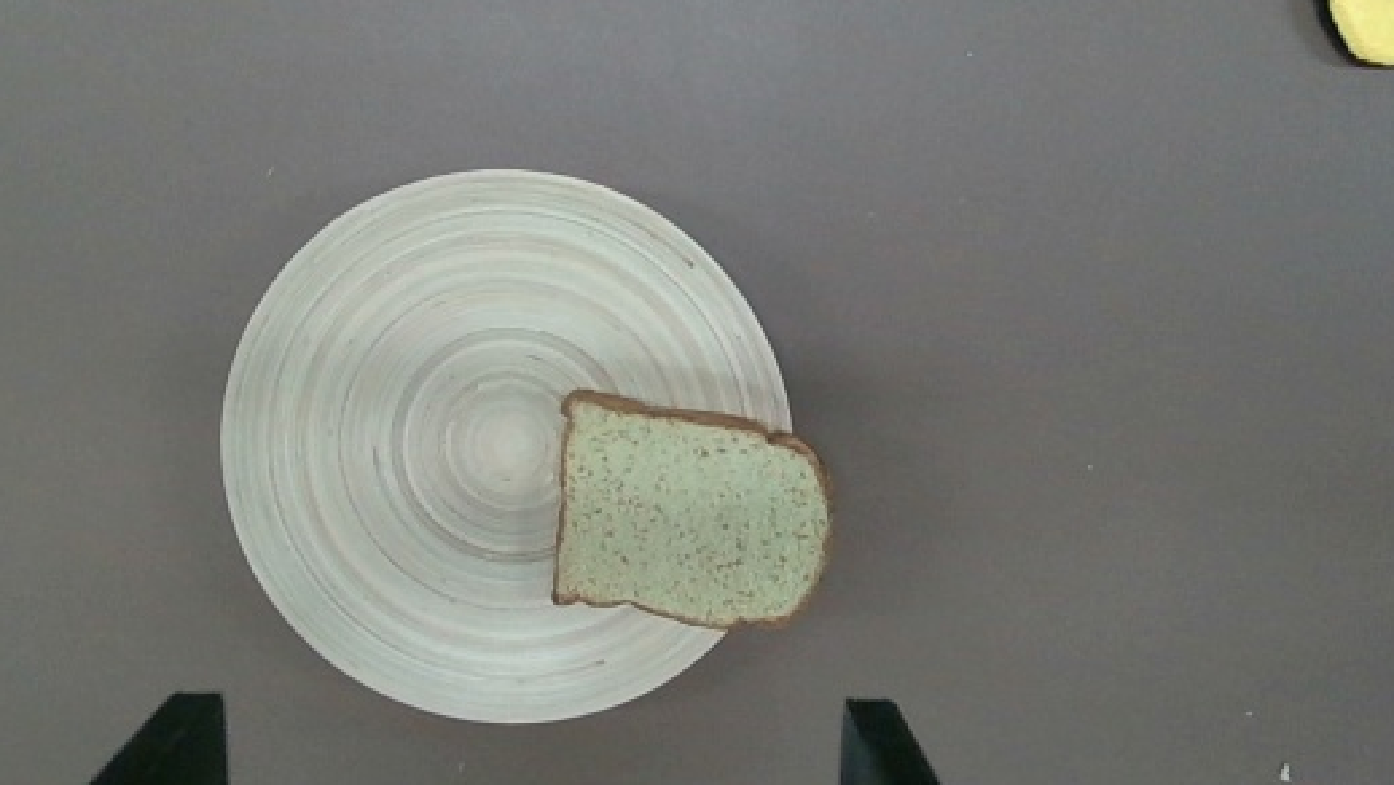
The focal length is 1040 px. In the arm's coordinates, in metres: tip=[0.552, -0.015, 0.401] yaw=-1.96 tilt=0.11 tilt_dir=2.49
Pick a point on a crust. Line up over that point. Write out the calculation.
Crust: at (576, 396)
Going straight down, the gripper lands at: (606, 301)
Error right in the picture ~ -0.016 m
Error up in the picture ~ -0.050 m
Picture right, in the arm's axes = (cos(yaw), sin(yaw)) = (cos(-1.96), sin(-1.96)) = (-0.379, -0.925)
Picture up, in the arm's axes = (-sin(yaw), cos(yaw)) = (0.925, -0.379)
Move = error right * picture right + error up * picture up = -0.016 * (-0.379, -0.925) + (-0.050) * (0.925, -0.379) = (-0.040, 0.034) m
New position = tip + move = (0.552, -0.015) + (-0.040, 0.034) = (0.512, 0.019) m
Length of the move = sqrt((-0.040)**2 + 0.034**2) = 0.052 m
Already lined up (within 0.02 m)? 0.052 >= 0.02, so no
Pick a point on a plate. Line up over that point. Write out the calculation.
Plate: at (414, 348)
Going straight down, the gripper lands at: (606, 301)
Error right in the picture ~ -0.102 m
Error up in the picture ~ -0.025 m
Picture right, in the arm's axes = (cos(yaw), sin(yaw)) = (cos(-1.96), sin(-1.96)) = (-0.379, -0.925)
Picture up, in the arm's axes = (-sin(yaw), cos(yaw)) = (0.925, -0.379)
Move = error right * picture right + error up * picture up = -0.102 * (-0.379, -0.925) + (-0.025) * (0.925, -0.379) = (0.016, 0.104) m
New position = tip + move = (0.552, -0.015) + (0.016, 0.104) = (0.568, 0.089) m
Length of the move = sqrt(0.016**2 + 0.104**2) = 0.105 m
Already lined up (within 0.02 m)? 0.105 >= 0.02, so no
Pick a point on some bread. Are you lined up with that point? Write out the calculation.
Bread: at (694, 514)
Going straight down, the gripper lands at: (606, 301)
Error right in the picture ~ 0.044 m
Error up in the picture ~ -0.105 m
Picture right, in the arm's axes = (cos(yaw), sin(yaw)) = (cos(-1.96), sin(-1.96)) = (-0.379, -0.925)
Picture up, in the arm's axes = (-sin(yaw), cos(yaw)) = (0.925, -0.379)
Move = error right * picture right + error up * picture up = 0.044 * (-0.379, -0.925) + (-0.105) * (0.925, -0.379) = (-0.114, -0.001) m
New position = tip + move = (0.552, -0.015) + (-0.114, -0.001) = (0.438, -0.016) m
Length of the move = sqrt((-0.114)**2 + (-0.001)**2) = 0.114 m
Lined up (within 0.02 m)? 0.114 >= 0.02, so no
